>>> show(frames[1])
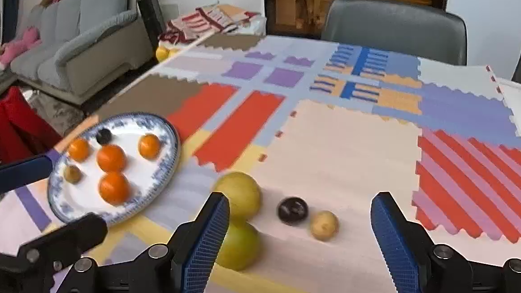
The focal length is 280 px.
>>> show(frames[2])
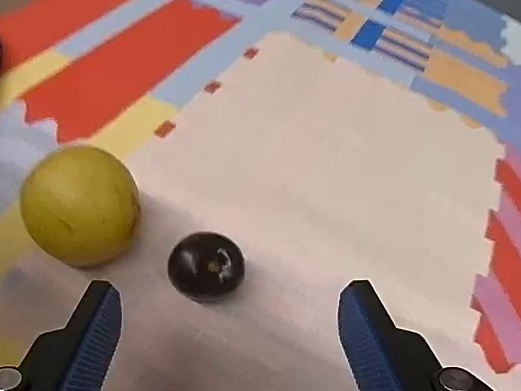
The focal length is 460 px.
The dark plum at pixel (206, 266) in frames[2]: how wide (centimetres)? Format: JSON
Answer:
{"result_cm": 3.0}
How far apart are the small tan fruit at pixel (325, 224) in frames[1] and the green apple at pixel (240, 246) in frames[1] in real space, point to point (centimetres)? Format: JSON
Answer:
{"result_cm": 7.8}
